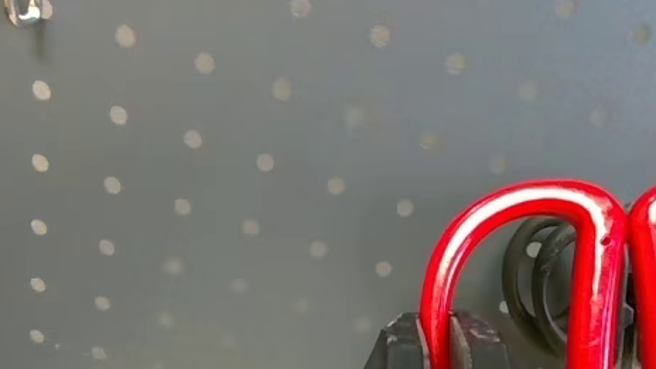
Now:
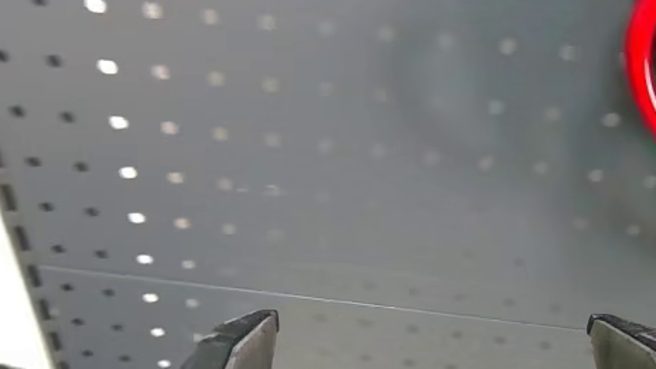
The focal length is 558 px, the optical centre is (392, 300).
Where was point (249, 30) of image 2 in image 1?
[95, 197]
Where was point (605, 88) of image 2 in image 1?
hidden
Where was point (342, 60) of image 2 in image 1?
[201, 250]
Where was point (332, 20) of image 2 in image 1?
[195, 210]
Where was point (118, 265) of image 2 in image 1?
out of view
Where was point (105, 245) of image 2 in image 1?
out of view
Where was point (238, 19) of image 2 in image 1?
[83, 183]
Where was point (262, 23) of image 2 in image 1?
[111, 194]
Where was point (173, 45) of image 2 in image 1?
out of view
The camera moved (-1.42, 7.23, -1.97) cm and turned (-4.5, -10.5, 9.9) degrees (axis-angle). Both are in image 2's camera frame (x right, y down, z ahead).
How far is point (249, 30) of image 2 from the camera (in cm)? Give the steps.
Match in image 1: (95, 197)
Lens distortion: small
Without the rotation = (95, 197) rotated by (4.5, 10.5, -9.9) degrees = (197, 202)
Parallax in y = 202 - 30 = 172 px
Pixels from centre = 202 - 300 = -98 px
Depth = (focal length * move down - pixels from centre * move ahead) / parallax = (558 * 7.23 - (-98) * (-1.97)) / 172 = (4034.34 - 193.06) / 172 = 3841.28 / 172 = 22.3 cm
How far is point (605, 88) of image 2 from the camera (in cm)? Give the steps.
Match in image 1: hidden, so can't triangulate
Estimated depth ≈ 22.0 cm
